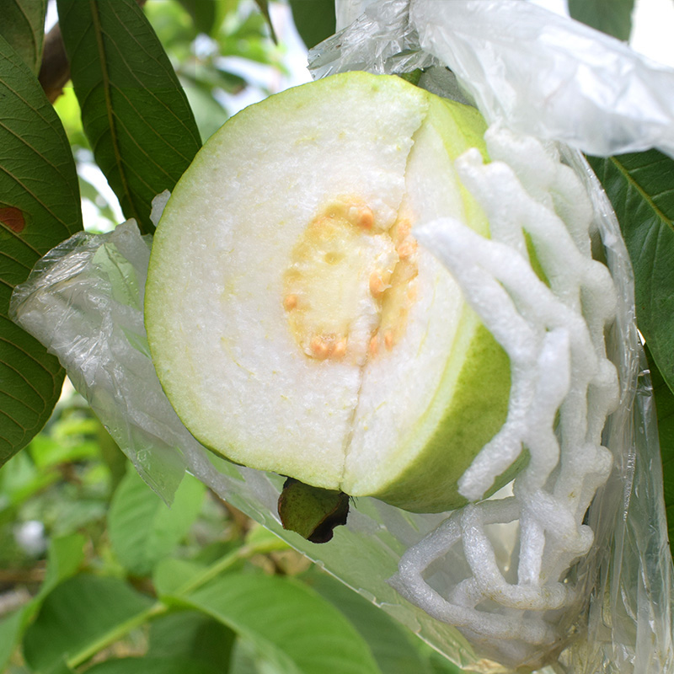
In camera coordinates, the yellow seed core near (350, 284) has a depth of 21cm.
The green leaf near (150, 521) is at a depth of 39cm.
The guava fruit near (327, 295) sits 21cm from the camera.
Looking through the camera, the guava calyx near (312, 510) is about 21cm away.
The surface at (485, 348) is at a depth of 18cm.
The real-world distance between the green leaf near (150, 521) and the guava fruit near (327, 295) is approximately 21cm.
Weighing the surface at (321, 468) against the surface at (69, 311) for camera distance, the nearer is the surface at (321, 468).
The surface at (385, 357) is at a depth of 20cm.
